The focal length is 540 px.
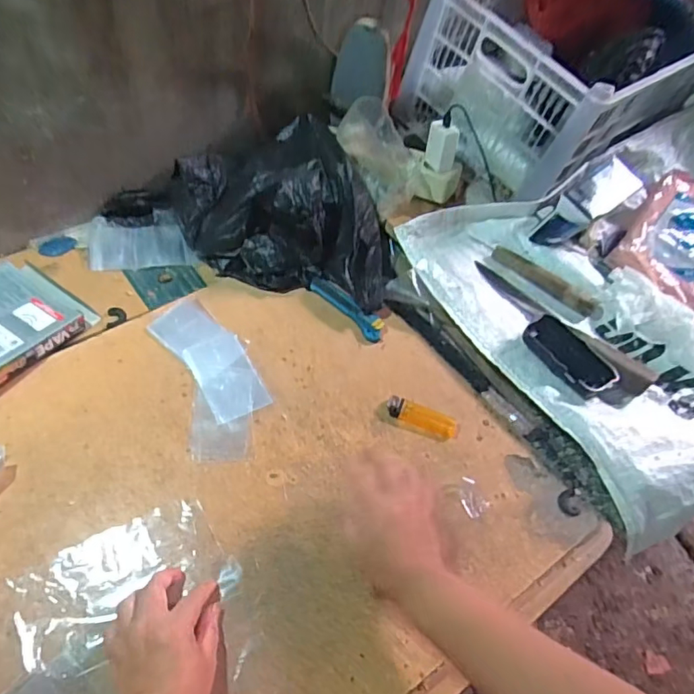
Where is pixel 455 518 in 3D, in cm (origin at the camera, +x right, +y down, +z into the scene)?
(11.0, 17.8, 54.8)

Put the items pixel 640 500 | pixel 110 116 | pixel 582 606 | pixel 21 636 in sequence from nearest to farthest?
pixel 21 636 < pixel 640 500 < pixel 110 116 < pixel 582 606

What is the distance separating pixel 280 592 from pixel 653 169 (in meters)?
0.782

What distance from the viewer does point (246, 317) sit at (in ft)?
2.219

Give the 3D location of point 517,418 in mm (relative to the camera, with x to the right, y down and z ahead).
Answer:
(203, 90, 667)

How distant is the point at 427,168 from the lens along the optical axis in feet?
2.573

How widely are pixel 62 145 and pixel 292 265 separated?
1.005 ft

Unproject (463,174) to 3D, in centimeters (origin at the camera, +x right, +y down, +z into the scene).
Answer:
(16.6, -24.6, 83.7)

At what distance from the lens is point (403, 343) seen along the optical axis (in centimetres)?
69.0

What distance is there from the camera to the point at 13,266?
65.9 cm

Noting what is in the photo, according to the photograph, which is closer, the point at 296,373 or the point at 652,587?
the point at 296,373

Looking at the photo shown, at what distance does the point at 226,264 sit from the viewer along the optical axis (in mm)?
717

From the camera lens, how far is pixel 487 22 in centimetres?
71.2

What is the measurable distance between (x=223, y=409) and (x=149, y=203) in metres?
0.347

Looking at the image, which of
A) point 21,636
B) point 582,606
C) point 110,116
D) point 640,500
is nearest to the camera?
point 21,636

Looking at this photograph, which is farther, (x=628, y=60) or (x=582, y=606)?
(x=582, y=606)

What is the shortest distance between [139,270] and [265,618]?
0.477 metres

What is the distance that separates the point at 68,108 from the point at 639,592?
158.9 centimetres

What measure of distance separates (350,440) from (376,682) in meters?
0.240

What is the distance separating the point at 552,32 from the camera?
854 mm

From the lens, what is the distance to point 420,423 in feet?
2.026

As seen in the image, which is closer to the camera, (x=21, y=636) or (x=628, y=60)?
(x=21, y=636)

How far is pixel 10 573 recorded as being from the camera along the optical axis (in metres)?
0.451
